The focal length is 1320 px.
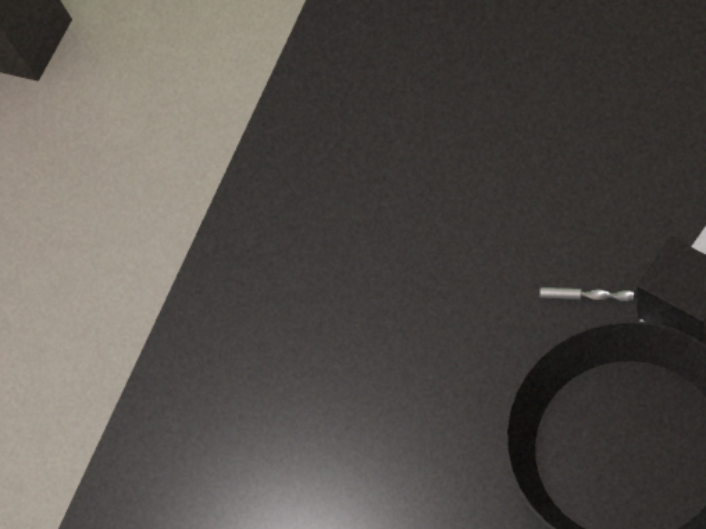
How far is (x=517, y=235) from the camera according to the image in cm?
143.0

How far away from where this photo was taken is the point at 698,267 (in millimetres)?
1285

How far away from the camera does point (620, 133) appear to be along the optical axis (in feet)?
4.80

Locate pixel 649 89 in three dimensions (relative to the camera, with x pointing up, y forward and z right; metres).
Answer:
(0.198, 1.481, 0.335)

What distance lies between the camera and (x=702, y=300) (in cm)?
126.8

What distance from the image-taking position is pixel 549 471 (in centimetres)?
129.5

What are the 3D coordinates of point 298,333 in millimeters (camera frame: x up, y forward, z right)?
(-75, 1429, -59)

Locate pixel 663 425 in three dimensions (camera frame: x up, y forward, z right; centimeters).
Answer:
(-16.0, 129.3, 30.8)

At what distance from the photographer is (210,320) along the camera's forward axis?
1459mm

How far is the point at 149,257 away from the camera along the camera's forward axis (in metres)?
2.33

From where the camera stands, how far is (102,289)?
2.31 m

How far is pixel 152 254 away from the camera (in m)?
2.33
